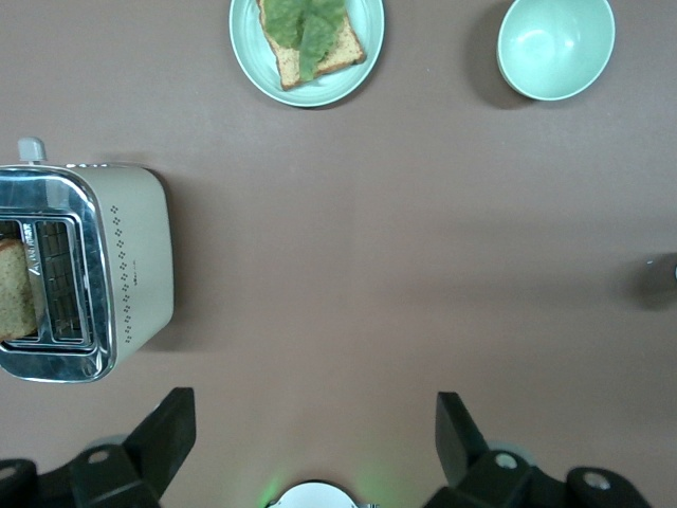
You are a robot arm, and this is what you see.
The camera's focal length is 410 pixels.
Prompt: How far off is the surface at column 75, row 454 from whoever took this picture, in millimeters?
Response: 710

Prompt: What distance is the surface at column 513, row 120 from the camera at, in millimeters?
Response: 555

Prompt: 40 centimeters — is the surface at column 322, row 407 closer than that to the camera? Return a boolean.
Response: False

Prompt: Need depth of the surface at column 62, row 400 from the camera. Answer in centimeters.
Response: 68.6

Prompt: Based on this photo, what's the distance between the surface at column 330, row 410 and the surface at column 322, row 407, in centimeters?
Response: 1.4

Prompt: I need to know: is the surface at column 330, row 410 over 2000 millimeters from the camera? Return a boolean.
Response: False

